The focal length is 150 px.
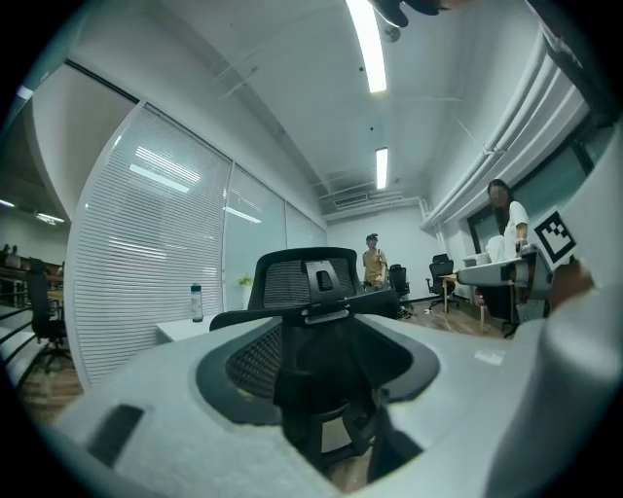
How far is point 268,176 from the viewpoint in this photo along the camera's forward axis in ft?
6.443

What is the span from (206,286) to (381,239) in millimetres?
3829

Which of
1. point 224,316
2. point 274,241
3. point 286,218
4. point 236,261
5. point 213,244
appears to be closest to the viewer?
point 224,316

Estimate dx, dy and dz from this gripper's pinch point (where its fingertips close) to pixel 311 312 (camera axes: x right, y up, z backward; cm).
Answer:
(-1.1, -7.3, -15.9)

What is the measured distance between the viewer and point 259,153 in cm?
181.0

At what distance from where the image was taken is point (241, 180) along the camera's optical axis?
1.505m

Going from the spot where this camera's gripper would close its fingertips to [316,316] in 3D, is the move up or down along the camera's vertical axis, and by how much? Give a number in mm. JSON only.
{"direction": "down", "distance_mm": 83}

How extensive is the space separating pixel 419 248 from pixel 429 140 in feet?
8.353

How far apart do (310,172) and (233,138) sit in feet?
6.830

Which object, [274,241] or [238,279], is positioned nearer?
[238,279]

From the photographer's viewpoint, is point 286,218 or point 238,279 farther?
point 286,218

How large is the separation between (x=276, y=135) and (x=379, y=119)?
1.745 m

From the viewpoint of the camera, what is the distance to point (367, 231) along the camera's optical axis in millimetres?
3867

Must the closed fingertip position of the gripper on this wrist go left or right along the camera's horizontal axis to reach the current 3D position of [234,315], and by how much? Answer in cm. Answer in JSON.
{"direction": "left", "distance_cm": 17.6}

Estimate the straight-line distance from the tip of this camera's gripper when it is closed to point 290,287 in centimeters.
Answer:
26.7

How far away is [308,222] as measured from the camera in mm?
3105

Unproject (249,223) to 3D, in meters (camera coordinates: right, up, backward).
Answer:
(-0.716, 0.274, -1.556)

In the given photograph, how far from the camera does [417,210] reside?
138.22 inches

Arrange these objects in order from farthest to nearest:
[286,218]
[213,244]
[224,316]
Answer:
[286,218]
[213,244]
[224,316]

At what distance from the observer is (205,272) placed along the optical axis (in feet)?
3.329

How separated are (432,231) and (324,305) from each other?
4412 millimetres

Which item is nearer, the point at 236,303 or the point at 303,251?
the point at 303,251

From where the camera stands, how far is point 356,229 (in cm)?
398.0

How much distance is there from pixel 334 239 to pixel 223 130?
11.412ft

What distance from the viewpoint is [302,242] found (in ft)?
8.808

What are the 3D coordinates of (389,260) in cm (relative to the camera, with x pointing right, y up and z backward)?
(197.5, -32.8, -355.0)

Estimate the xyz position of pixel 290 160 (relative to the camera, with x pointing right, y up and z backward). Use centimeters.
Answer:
(-46.3, 174.5, -268.1)
